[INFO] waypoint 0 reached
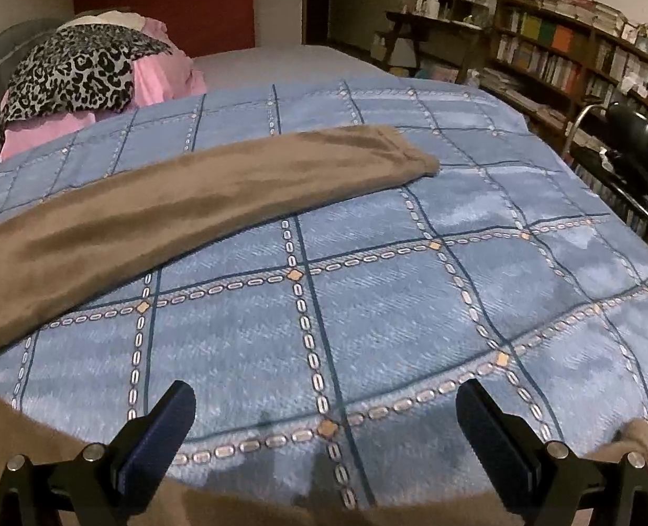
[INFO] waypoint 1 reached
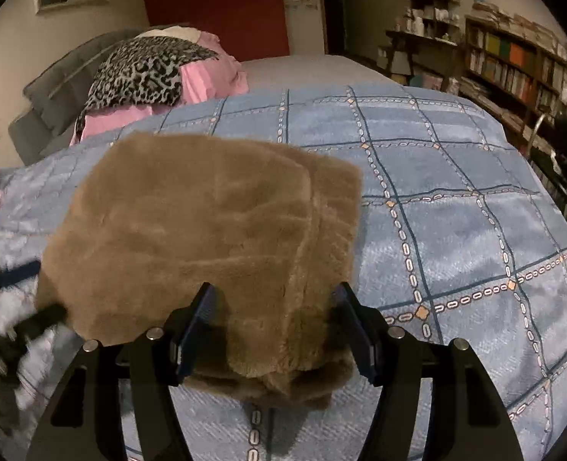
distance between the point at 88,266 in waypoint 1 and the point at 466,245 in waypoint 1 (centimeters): 33.5
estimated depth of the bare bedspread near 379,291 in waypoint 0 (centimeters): 25.4
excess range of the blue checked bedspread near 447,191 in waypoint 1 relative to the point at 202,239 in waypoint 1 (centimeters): 10.5
